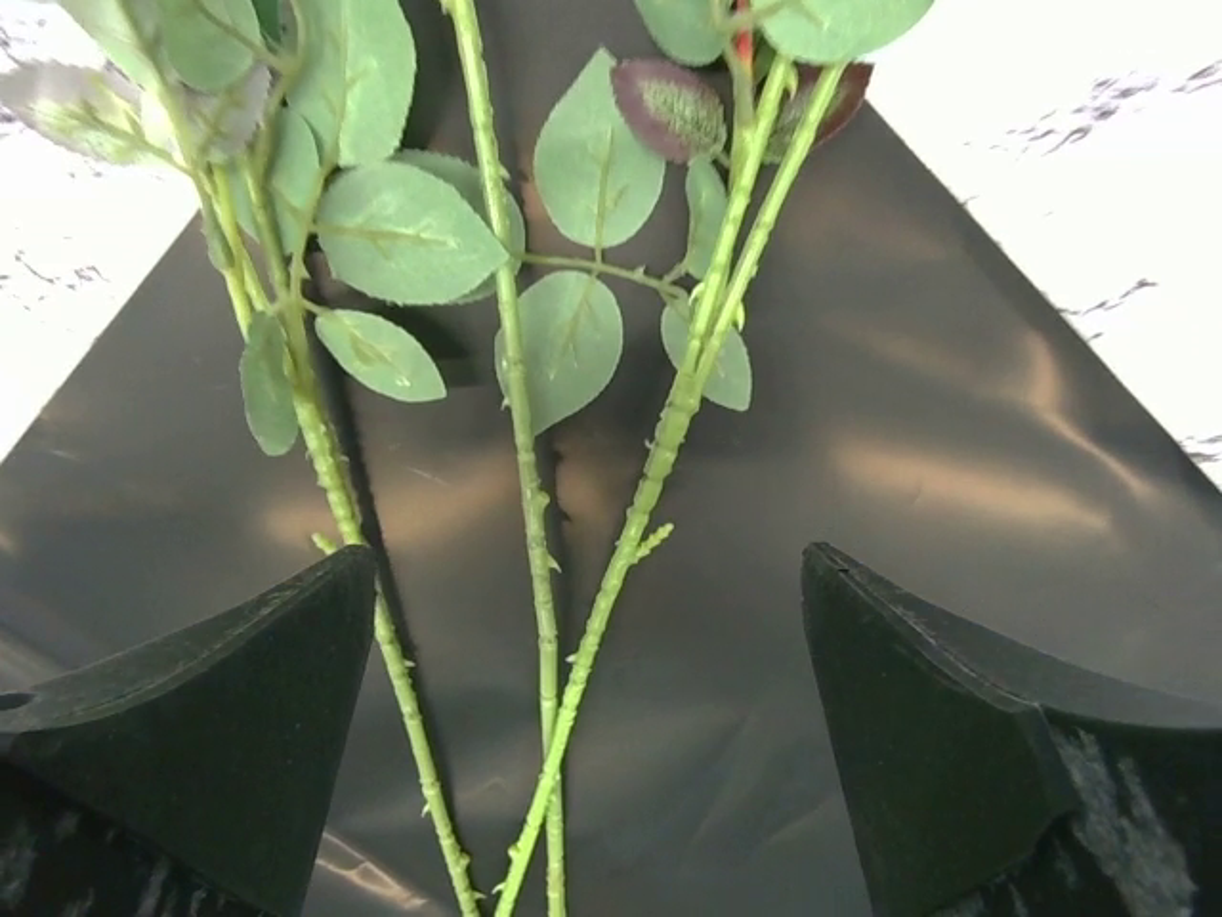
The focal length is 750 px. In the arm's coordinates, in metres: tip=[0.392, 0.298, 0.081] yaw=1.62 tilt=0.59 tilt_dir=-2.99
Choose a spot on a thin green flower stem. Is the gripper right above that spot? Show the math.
Thin green flower stem: pixel (680, 409)
Spot straight below the gripper: (609, 473)
Offset right in the picture ≈ 0.019 m
Offset up in the picture ≈ 0.023 m
Picture right, in the arm's axes = (cos(yaw), sin(yaw)) = (cos(1.62), sin(1.62)) = (-0.049, 0.999)
Picture up, in the arm's axes = (-sin(yaw), cos(yaw)) = (-0.999, -0.049)
Move = offset right * picture right + offset up * picture up = 0.019 * (-0.049, 0.999) + 0.023 * (-0.999, -0.049) = (-0.024, 0.018) m
Target = tip + move = (0.392, 0.298) + (-0.024, 0.018) = (0.368, 0.316) m
Distance to move = sqrt((-0.024)^2 + 0.018^2) = 0.030 m
Lined up (within 0.02 m)? 0.030 >= 0.02, so no
